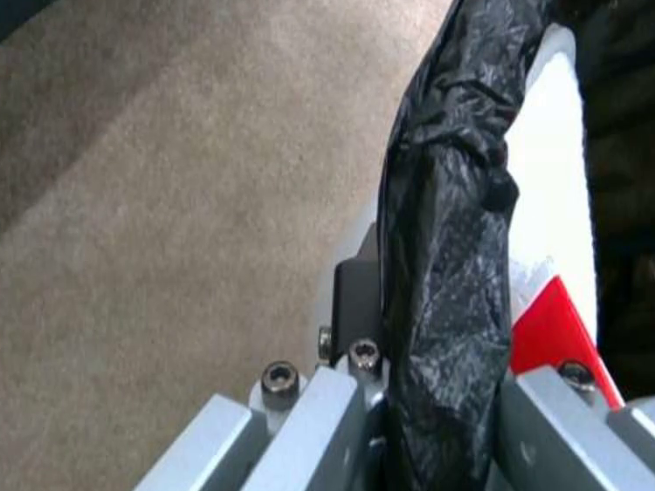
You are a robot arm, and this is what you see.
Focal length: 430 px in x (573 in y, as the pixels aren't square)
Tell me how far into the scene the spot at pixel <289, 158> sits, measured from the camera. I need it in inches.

22.3 inches

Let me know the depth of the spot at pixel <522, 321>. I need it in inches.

6.3 inches

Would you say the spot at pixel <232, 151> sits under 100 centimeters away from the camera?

Yes

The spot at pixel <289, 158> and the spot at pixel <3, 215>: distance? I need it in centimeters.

30.0 centimeters

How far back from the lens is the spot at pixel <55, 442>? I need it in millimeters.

380 millimeters

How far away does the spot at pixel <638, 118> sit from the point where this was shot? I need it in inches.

7.3 inches

